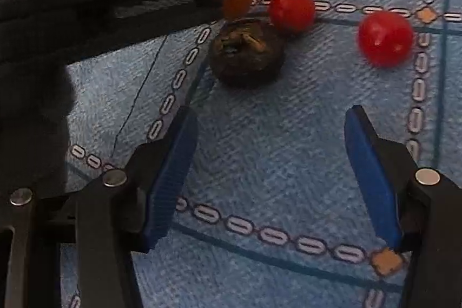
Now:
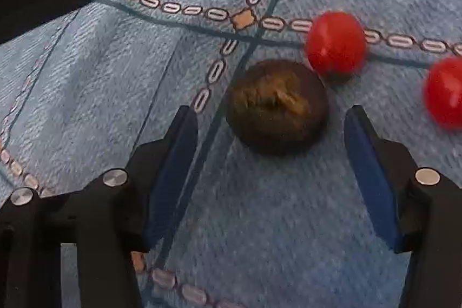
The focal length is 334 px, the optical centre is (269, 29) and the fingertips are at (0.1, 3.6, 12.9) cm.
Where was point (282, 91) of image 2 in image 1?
[247, 34]
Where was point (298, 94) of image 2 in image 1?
[260, 39]
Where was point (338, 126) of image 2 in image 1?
[294, 70]
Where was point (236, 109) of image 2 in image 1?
[215, 54]
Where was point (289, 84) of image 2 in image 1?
[253, 31]
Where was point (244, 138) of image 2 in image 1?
[221, 77]
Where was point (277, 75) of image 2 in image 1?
[245, 26]
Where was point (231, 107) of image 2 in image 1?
[212, 56]
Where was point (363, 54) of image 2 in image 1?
[314, 16]
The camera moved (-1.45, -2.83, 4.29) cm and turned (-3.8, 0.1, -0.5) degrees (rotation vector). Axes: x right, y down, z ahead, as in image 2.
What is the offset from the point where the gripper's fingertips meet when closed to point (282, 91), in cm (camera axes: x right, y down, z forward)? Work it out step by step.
Same point in image 1: (247, 34)
Lens distortion: small
Corrected for the turn = (247, 34) rotated by (3.8, -0.1, 0.5) degrees = (246, 12)
Disparity in y = 12 - 91 = -79 px
Pixels from centre = 12 - 29 = -17 px
Depth = (focal length * move down - pixels from centre * move ahead) / disparity = (334 * (-2.83) - (-17) * 4.29) / (-79) = (-945.22 - (-72.93)) / (-79) = -872.29 / (-79) = 11.0 cm
Right of the camera = (x - centre x) * depth / focal length = (282 - 269) * 11.0 / 334 = 0.4 cm
Down from the camera = (y - centre y) * depth / focal length = (91 - 29) * 11.0 / 334 = 2.0 cm
Offset = (right, down, depth) - fingertips = (0.4, 2.0, 11.0) - (0.1, 3.6, 12.9) = (0.3, -1.6, -1.9) cm
Between the fingers? no
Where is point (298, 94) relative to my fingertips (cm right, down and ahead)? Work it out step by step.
Same point in image 1: (260, 39)
Lens distortion: small
Corrected for the turn = (260, 39) rotated by (3.8, -0.1, 0.5) degrees = (259, 17)
Disparity in y = 17 - 94 = -77 px
Pixels from centre = 17 - 29 = -12 px
Depth = (focal length * move down - pixels from centre * move ahead) / disparity = (334 * (-2.83) - (-12) * 4.29) / (-77) = (-945.22 - (-51.48)) / (-77) = -893.74 / (-77) = 11.6 cm
Right of the camera = (x - centre x) * depth / focal length = (298 - 269) * 11.6 / 334 = 1.0 cm
Down from the camera = (y - centre y) * depth / focal length = (94 - 29) * 11.6 / 334 = 2.3 cm
Offset = (right, down, depth) - fingertips = (1.0, 2.3, 11.6) - (0.1, 3.6, 12.9) = (0.9, -1.3, -1.3) cm
Between the fingers? maybe
